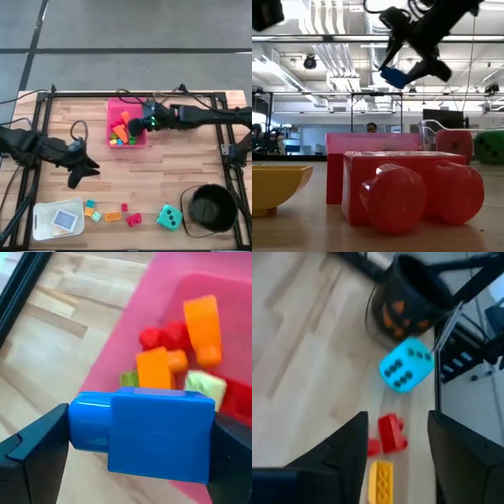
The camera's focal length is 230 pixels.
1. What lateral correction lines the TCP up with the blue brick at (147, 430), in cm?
For the blue brick at (147, 430): 0.3 cm right.
